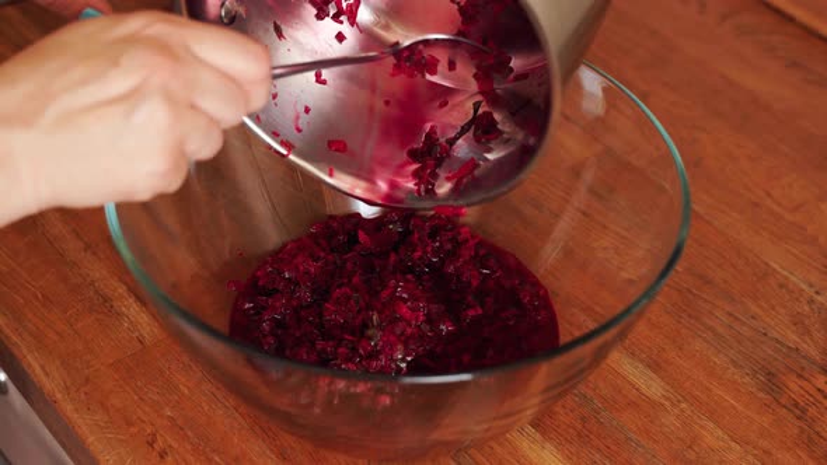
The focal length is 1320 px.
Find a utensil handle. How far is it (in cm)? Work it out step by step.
Position in the image: (324, 65)
Edge pixels: (271, 73), (386, 55)
Span in pixels = √((386 − 271)² + (73 − 55)²) = 116 px
True span ≈ 5.2 cm
Distance from the camera = focal length × true span / span in pixels = 1320 × 5.2 / 116 = 59.2 cm
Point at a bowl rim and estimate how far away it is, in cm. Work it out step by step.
Position in the image: (457, 376)
Edge pixels: (159, 308), (684, 245)
Span in pixels = √((684 − 159)² + (308 − 245)²) = 529 px
True span ≈ 21.5 cm
Distance from the camera = focal length × true span / span in pixels = 1320 × 21.5 / 529 = 53.6 cm
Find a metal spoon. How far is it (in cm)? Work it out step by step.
Position in the image: (370, 56)
Edge pixels: (272, 73), (488, 48)
Span in pixels = √((488 − 272)² + (73 − 48)²) = 217 px
True span ≈ 9.6 cm
Distance from the camera = focal length × true span / span in pixels = 1320 × 9.6 / 217 = 58.4 cm
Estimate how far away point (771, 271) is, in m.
0.707
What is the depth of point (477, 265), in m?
0.676
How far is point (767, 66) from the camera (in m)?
0.837
